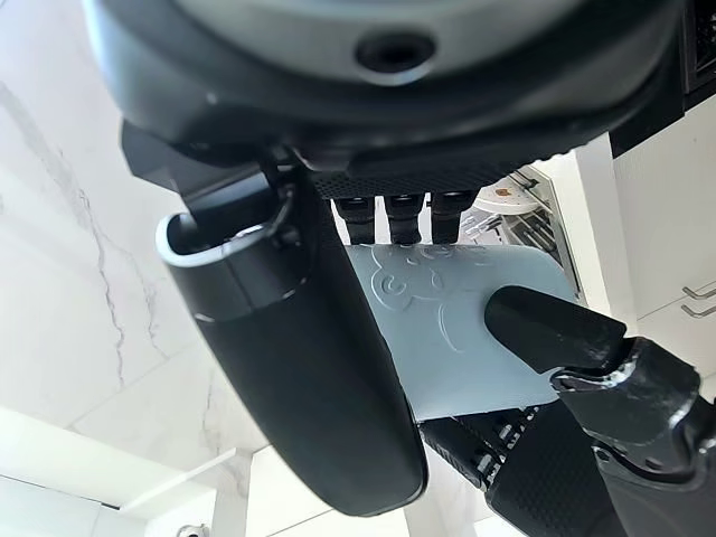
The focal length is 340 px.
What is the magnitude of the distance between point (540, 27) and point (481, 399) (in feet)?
0.38

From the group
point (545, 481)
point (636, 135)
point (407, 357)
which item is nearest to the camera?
point (407, 357)

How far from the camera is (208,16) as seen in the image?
0.04 m

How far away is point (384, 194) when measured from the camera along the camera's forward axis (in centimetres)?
9.6

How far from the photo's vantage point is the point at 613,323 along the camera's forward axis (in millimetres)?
97

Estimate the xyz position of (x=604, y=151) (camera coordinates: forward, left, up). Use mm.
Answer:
(379, -276, 142)

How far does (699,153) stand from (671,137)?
0.203ft

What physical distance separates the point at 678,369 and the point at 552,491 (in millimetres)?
110

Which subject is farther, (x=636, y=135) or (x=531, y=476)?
(x=636, y=135)

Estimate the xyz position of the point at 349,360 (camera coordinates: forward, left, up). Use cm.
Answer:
(7.3, 0.2, -1.8)

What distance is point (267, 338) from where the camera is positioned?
6.6 centimetres

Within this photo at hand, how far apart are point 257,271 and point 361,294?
0.086 ft

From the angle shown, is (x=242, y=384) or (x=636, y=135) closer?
(x=242, y=384)

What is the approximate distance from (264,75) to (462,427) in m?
0.19

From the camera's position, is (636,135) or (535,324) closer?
(535,324)

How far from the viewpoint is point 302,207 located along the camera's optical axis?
0.06m

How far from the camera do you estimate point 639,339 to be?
3.63 inches

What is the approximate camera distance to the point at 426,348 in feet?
0.40

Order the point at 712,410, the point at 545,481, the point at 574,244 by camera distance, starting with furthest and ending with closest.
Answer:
1. the point at 574,244
2. the point at 545,481
3. the point at 712,410

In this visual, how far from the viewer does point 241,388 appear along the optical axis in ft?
0.24

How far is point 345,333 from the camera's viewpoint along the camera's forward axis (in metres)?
0.07

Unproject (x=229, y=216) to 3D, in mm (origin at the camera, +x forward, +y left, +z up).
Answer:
(60, 23, 11)

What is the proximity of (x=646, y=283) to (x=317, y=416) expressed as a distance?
28.01 inches
